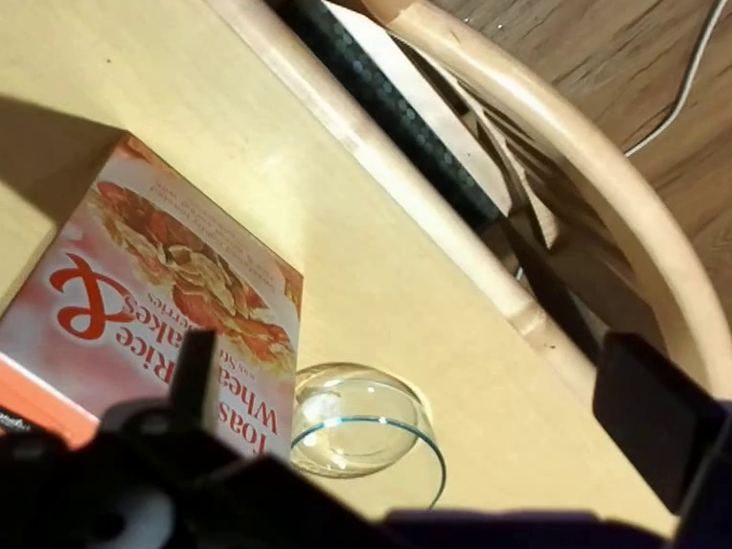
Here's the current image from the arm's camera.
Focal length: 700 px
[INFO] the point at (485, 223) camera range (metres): 0.953
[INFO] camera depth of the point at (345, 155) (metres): 0.552
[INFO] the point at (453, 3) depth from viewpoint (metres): 1.414
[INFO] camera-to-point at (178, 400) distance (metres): 0.122
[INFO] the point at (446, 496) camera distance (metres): 0.776
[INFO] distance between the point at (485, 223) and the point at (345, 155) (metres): 0.436
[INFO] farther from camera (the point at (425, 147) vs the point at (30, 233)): point at (425, 147)
